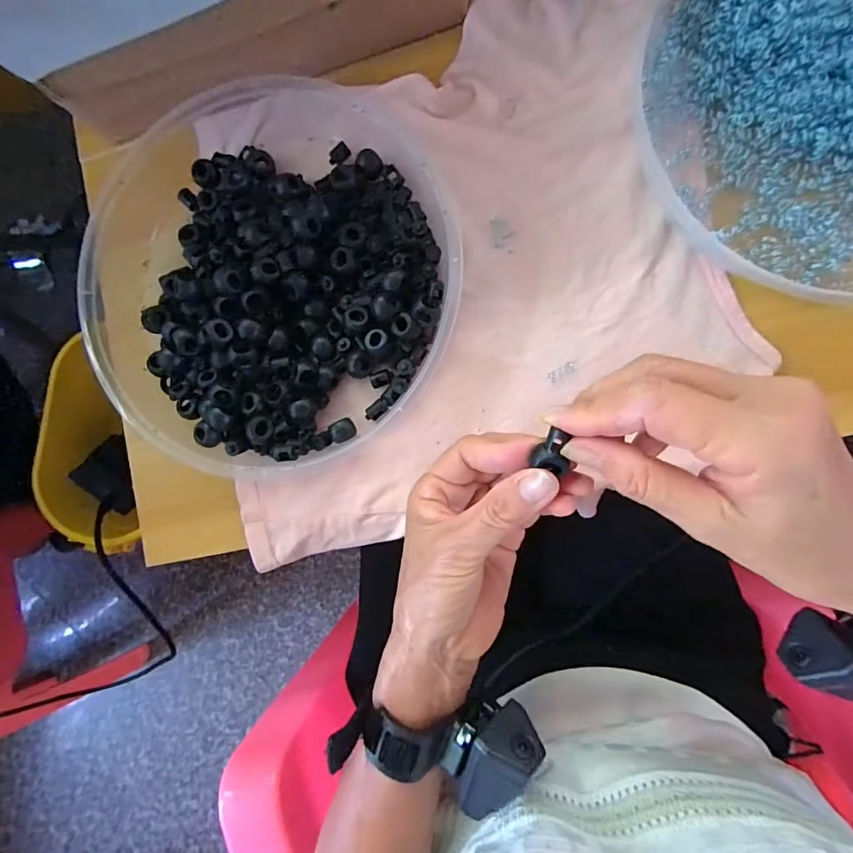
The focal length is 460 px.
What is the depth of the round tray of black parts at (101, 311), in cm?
28.9
